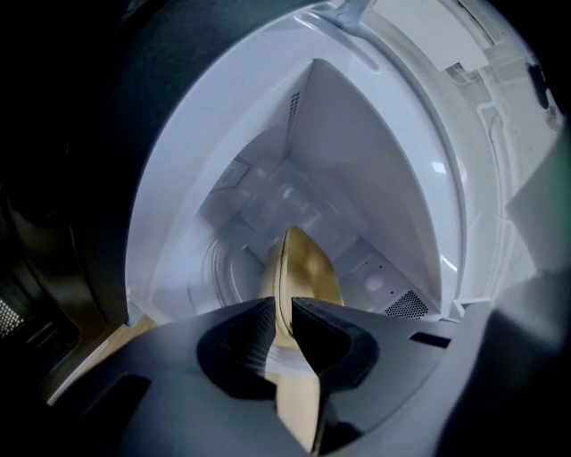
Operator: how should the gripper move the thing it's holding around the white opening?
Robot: slowly, without bumping the rim
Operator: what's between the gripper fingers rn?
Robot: a shiny gold-tan object
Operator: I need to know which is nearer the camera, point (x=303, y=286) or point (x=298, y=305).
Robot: point (x=298, y=305)
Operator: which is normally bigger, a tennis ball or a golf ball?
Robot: A tennis ball is bigger than a golf ball.
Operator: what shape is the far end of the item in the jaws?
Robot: rounded, tapering to a tip
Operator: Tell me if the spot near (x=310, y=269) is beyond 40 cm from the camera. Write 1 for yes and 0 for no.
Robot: 0
